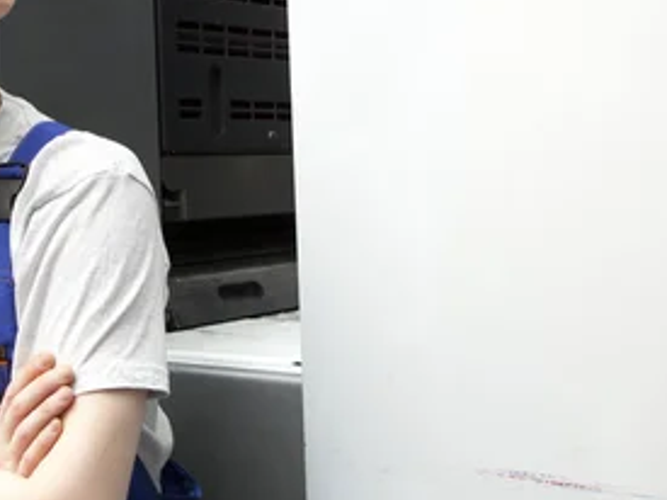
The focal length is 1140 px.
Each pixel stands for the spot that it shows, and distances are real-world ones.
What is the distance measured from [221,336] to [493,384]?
1.76 feet

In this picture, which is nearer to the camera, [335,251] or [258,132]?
[335,251]

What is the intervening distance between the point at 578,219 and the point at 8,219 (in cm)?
47

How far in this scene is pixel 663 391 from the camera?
84 centimetres

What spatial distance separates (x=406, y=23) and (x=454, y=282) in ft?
0.70

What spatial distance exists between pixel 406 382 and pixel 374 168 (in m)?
0.18

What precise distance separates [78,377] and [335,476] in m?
0.25

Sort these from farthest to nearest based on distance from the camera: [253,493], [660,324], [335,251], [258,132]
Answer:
[258,132] → [253,493] → [335,251] → [660,324]

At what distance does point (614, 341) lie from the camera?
0.85m

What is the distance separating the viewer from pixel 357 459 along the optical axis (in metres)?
0.98

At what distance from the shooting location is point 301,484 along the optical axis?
115cm

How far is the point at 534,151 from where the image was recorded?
87 cm

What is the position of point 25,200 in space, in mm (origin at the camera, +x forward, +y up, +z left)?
(965, 42, 265)

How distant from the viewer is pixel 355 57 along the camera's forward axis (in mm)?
958

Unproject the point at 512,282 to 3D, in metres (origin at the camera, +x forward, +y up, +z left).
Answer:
(0.89, -0.02, -0.14)

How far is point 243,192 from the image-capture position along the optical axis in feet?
5.15

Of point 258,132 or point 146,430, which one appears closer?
point 146,430

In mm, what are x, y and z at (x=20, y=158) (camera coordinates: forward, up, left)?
(981, 80, 275)

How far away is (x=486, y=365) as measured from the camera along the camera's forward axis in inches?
35.8

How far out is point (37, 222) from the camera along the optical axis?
0.95 m

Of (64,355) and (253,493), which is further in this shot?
(253,493)

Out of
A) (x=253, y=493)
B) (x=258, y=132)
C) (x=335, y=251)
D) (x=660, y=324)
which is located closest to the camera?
(x=660, y=324)

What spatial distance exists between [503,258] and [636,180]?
118 millimetres
